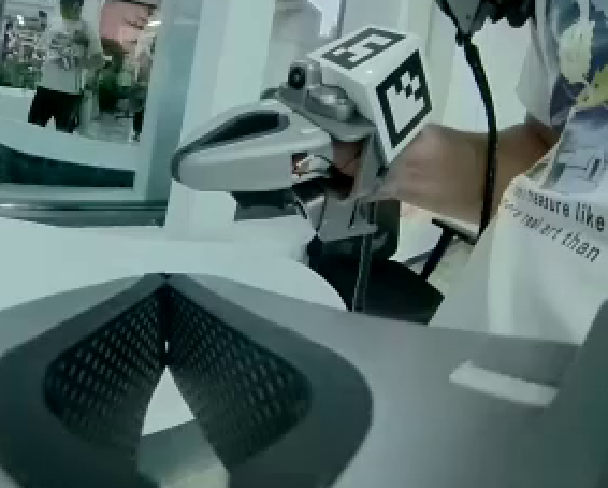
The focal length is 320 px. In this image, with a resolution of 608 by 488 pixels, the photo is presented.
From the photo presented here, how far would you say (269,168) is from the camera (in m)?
0.21

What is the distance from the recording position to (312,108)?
0.23 metres

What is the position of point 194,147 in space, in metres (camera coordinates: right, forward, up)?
(-0.071, 0.204, 0.063)

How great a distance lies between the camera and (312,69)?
0.22 meters

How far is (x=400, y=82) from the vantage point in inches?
8.35

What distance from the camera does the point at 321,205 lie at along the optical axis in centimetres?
27.2

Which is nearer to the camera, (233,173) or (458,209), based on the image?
(233,173)

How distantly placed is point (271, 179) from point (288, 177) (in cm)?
1.2

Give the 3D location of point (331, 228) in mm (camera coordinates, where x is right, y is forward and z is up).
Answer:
(23, 290, 12)

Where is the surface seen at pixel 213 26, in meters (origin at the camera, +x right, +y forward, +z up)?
(-0.263, 0.915, 0.729)

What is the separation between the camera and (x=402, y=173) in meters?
0.29

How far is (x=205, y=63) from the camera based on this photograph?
0.98 metres

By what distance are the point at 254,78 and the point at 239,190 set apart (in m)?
1.02

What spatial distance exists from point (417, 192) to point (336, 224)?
82mm

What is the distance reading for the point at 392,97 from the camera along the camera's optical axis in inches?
8.39

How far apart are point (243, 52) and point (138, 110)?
545mm

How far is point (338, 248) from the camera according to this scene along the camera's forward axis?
60.03 inches

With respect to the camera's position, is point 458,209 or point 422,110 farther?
point 458,209

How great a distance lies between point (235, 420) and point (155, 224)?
4.588 ft

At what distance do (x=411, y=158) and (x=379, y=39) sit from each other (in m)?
0.10
